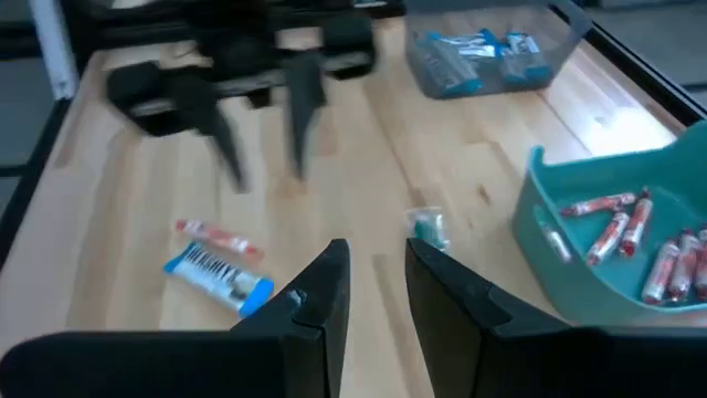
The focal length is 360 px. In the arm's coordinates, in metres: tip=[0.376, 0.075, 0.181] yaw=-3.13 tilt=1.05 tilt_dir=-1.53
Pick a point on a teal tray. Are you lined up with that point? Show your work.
Teal tray: pixel (592, 293)
Going straight down, the gripper lands at: (381, 390)
Gap right in the image ~ 0.140 m
Gap up in the image ~ 0.043 m
Image right, in the arm's axes = (cos(yaw), sin(yaw)) = (cos(-3.13), sin(-3.13)) = (-1.000, -0.012)
Image up, in the arm's axes = (-sin(yaw), cos(yaw)) = (0.012, -1.000)
Move = gap right * image right + gap up * image up = 0.140 * (-1.000, -0.012) + 0.043 * (0.012, -1.000) = (-0.139, -0.045) m
New position = tip + move = (0.376, 0.075) + (-0.139, -0.045) = (0.237, 0.030) m
Length of the move = sqrt((-0.139)**2 + (-0.045)**2) = 0.146 m
Lined up (within 0.02 m)? 0.146 >= 0.02, so no
